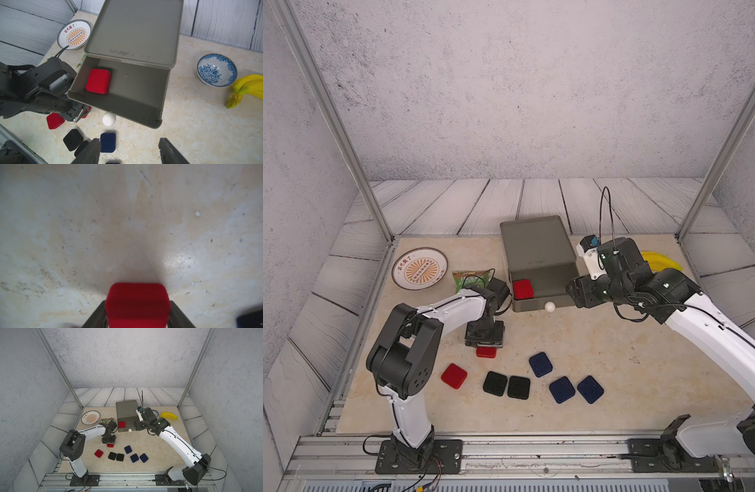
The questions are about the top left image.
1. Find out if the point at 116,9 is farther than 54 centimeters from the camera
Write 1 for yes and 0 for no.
0
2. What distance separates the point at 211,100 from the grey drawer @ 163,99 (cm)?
It comes to 30.1 centimeters.
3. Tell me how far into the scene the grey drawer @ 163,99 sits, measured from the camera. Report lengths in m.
That's 0.160 meters.
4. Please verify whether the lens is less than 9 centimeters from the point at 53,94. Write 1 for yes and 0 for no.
0
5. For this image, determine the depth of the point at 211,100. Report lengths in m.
Looks like 0.338 meters.
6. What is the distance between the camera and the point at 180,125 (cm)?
Its depth is about 32.8 centimeters.
